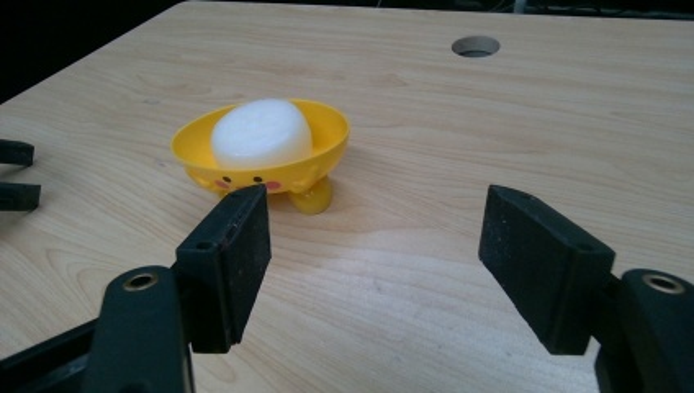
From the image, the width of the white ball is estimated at 0.06 metres.
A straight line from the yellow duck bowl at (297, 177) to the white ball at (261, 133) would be 0.04 metres long.
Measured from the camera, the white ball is 0.23 metres away.
